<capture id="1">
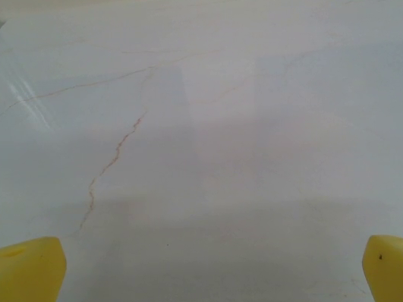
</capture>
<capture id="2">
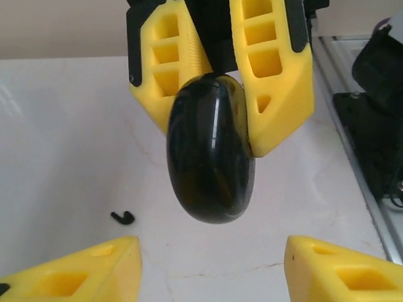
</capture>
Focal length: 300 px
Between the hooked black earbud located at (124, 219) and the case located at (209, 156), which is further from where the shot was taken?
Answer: the hooked black earbud
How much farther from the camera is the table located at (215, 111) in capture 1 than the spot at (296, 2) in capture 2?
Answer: 129 millimeters
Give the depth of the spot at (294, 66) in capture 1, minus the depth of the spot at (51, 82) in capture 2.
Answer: -315 millimeters
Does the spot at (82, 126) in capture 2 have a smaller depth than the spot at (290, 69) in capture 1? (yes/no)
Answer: no
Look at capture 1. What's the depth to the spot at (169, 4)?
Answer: roughly 368 millimeters
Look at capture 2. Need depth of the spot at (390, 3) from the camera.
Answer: roughly 579 millimeters
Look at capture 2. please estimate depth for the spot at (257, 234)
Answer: roughly 336 millimeters
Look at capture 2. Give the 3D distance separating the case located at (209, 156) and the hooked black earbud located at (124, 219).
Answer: roughly 295 millimeters
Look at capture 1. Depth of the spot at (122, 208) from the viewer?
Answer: roughly 186 millimeters
